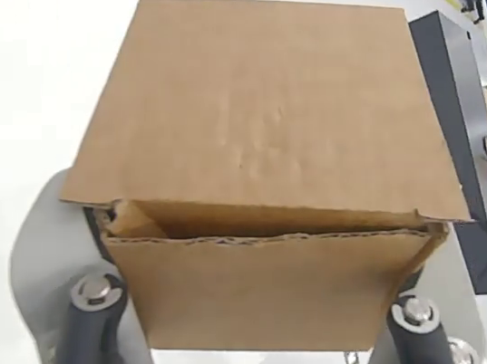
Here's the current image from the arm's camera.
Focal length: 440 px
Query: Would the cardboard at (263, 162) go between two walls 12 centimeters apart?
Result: Yes.
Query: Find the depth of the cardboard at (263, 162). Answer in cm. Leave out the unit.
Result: 9.3
